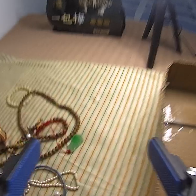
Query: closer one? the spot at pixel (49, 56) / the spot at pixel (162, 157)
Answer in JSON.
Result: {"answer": "spot at pixel (162, 157)"}
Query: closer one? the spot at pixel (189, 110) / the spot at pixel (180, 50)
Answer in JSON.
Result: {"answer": "spot at pixel (189, 110)"}
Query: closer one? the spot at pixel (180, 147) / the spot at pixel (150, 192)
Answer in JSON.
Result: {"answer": "spot at pixel (150, 192)"}
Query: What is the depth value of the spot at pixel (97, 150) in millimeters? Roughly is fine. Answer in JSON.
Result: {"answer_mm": 224}
